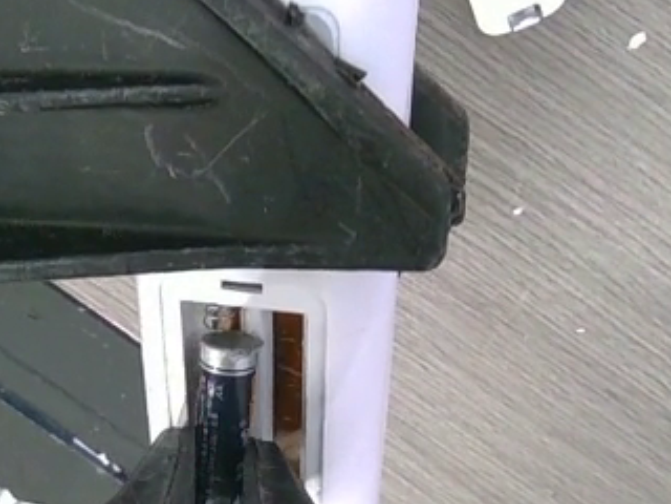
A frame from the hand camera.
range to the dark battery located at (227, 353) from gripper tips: 2.4 centimetres
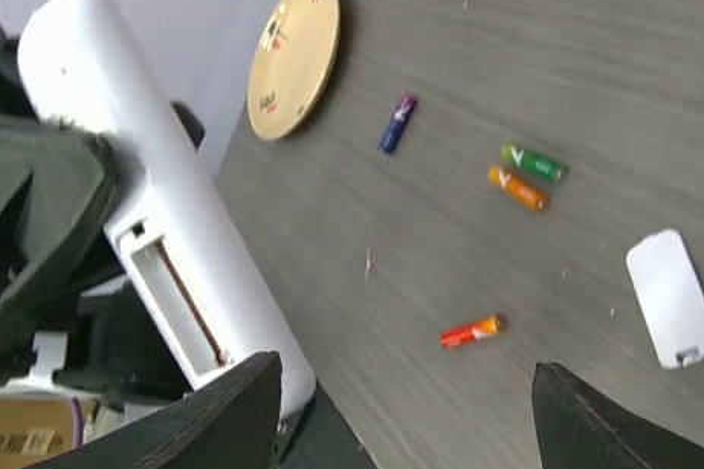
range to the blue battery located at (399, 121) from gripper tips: 30.3 centimetres
